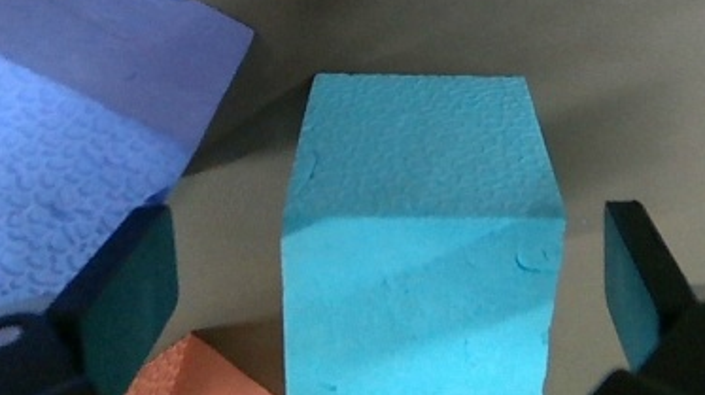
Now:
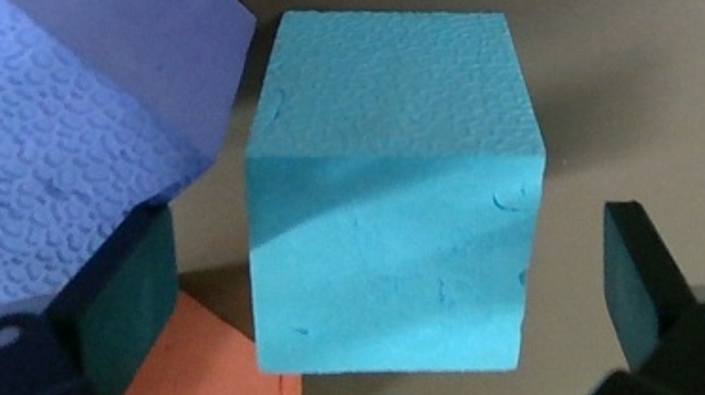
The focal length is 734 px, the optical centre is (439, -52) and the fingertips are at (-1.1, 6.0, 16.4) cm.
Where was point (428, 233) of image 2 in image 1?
[454, 293]
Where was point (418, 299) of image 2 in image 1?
[444, 358]
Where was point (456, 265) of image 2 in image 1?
[480, 324]
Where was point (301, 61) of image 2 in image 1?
[332, 123]
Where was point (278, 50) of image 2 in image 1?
[311, 111]
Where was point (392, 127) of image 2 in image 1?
[420, 189]
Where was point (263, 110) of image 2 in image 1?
[298, 171]
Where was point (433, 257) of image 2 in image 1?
[459, 317]
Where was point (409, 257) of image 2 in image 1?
[435, 317]
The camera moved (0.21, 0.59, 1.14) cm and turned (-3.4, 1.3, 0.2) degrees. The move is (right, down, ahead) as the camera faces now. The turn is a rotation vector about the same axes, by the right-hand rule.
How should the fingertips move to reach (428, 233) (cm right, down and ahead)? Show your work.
In image 1: (454, 293)
Lens distortion: small
Without the rotation = (454, 293) rotated by (3.4, -1.3, -0.2) degrees = (438, 241)
Parallax in x = 438 − 428 = 10 px
Pixels from centre = 438 − 439 = -1 px
Depth = (focal length × move right − pixels from centre × move ahead) ÷ parallax = (734 × 0.21 − (-1) × 1.14) ÷ 10 = (154.14 − (-1.14)) ÷ 10 = 155.28 ÷ 10 = 15.5 cm
Right of the camera = (x − centre x) × depth ÷ focal length = (428 − 439) × 15.5 ÷ 734 = -0.2 cm
Down from the camera = (y − centre y) × depth ÷ focal length = (233 − (-52)) × 15.5 ÷ 734 = 6.0 cm
Offset = (right, down, depth) − fingertips = (-0.2, 6.0, 15.5) − (-1.1, 6.0, 16.4) = (0.9, 0.0, -0.9) cm
Would closing now pinch that exact spot? yes
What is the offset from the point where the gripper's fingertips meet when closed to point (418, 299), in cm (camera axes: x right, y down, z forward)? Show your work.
In image 1: (444, 358)
Lens distortion: small
Without the rotation = (444, 358) rotated by (3.4, -1.3, -0.2) degrees = (429, 303)
Parallax in x = 429 − 418 = 11 px
Pixels from centre = 429 − 439 = -10 px
Depth = (focal length × move right − pixels from centre × move ahead) ÷ parallax = (734 × 0.21 − (-10) × 1.14) ÷ 11 = (154.14 − (-11.4)) ÷ 11 = 165.54 ÷ 11 = 15.0 cm
Right of the camera = (x − centre x) × depth ÷ focal length = (418 − 439) × 15.0 ÷ 734 = -0.4 cm
Down from the camera = (y − centre y) × depth ÷ focal length = (299 − (-52)) × 15.0 ÷ 734 = 7.2 cm
Offset = (right, down, depth) − fingertips = (-0.4, 7.2, 15.0) − (-1.1, 6.0, 16.4) = (0.7, 1.2, -1.4) cm
Would closing now pinch that exact spot? maybe
